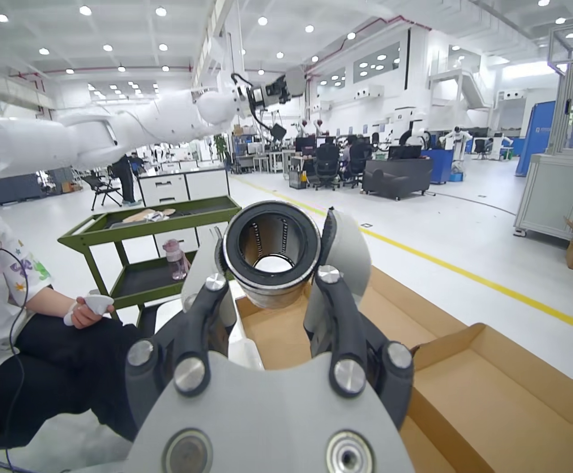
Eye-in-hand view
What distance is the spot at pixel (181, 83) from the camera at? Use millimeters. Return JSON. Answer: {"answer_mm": 6523}
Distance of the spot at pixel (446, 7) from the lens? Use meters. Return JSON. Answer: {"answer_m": 3.273}
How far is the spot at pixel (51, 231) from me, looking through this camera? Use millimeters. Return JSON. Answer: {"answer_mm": 2946}
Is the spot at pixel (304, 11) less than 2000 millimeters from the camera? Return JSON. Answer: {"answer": false}
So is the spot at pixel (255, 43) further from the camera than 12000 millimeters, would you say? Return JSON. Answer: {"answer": false}
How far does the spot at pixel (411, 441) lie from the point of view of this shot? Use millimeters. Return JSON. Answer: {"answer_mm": 302}
